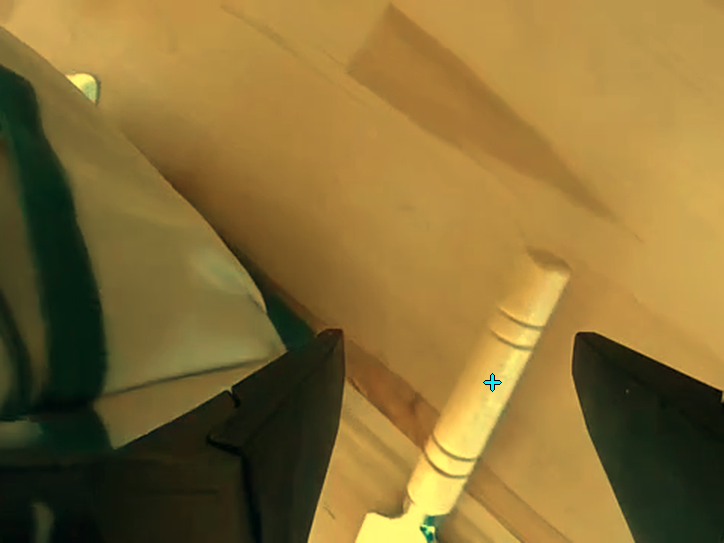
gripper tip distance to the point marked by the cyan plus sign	5 cm
